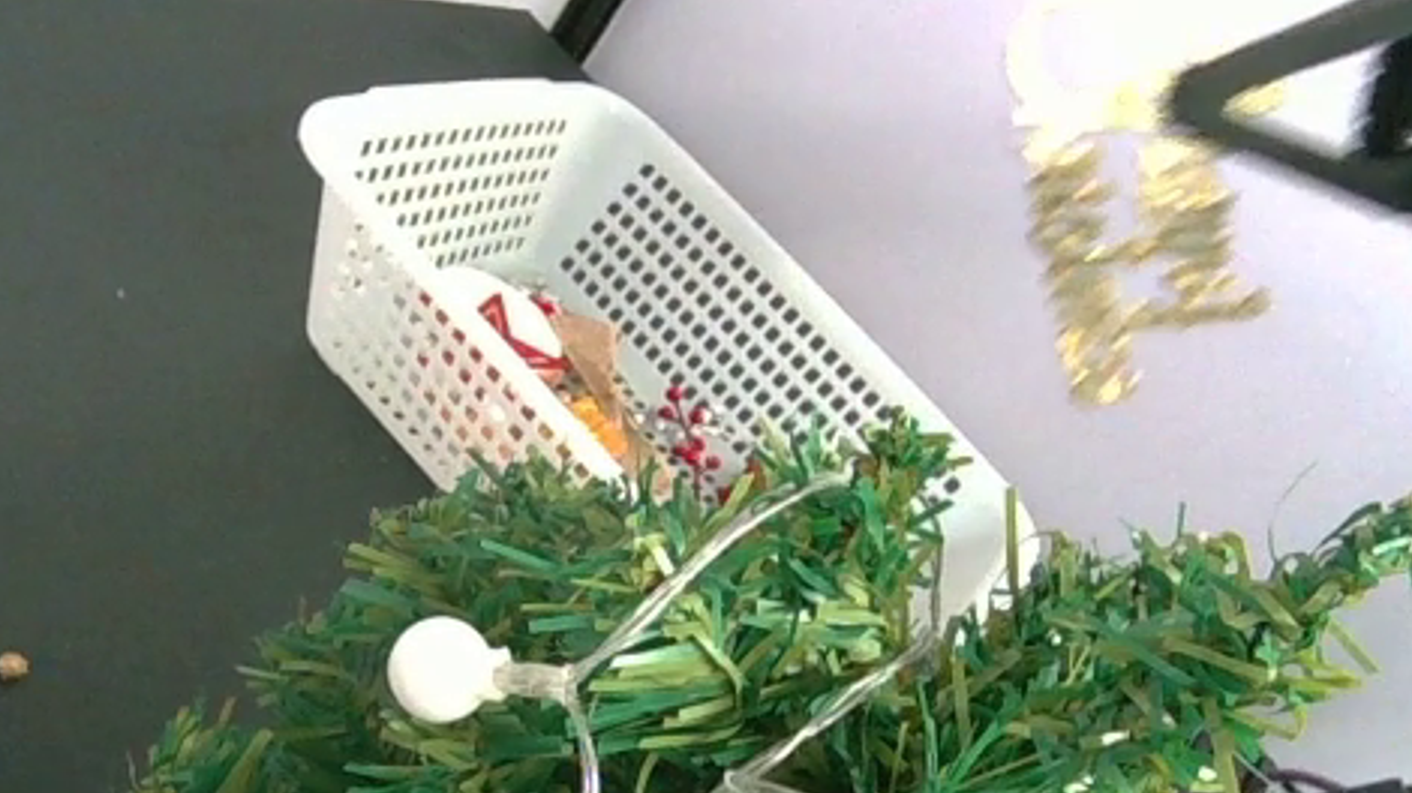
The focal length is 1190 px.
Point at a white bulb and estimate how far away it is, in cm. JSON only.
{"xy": [446, 668], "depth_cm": 17.1}
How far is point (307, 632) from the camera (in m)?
0.217
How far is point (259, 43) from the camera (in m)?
0.687
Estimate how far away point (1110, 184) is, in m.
0.345
